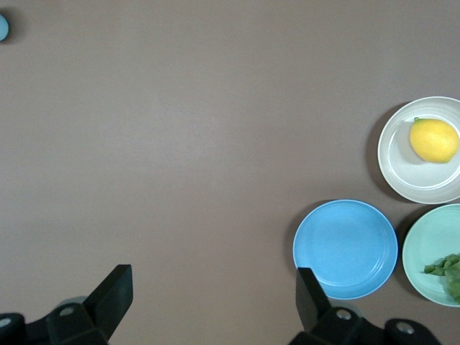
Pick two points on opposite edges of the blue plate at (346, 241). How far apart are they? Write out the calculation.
True size ≈ 19.4 cm
Edge pixels: (310, 213), (384, 282)
Size in pixels = √((384 − 310)² + (282 − 213)²) = 101 px
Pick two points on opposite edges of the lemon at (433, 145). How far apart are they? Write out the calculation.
True size ≈ 7.3 cm
Edge pixels: (431, 162), (437, 119)
Size in pixels = √((437 − 431)² + (162 − 119)²) = 43 px
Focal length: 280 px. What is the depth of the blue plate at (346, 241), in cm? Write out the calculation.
Depth = focal length × true size / size in pixels = 280 × 19.4 / 101 = 53.8 cm
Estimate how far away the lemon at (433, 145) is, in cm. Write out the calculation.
Depth = focal length × true size / size in pixels = 280 × 7.3 / 43 = 47.5 cm
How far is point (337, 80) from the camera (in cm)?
53.5
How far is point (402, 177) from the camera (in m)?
0.527
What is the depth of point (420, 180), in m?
0.526
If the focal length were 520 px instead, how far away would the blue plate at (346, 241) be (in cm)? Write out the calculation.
Depth = focal length × true size / size in pixels = 520 × 19.4 / 101 = 99.9 cm
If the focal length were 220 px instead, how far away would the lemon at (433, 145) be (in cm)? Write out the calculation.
Depth = focal length × true size / size in pixels = 220 × 7.3 / 43 = 37.3 cm
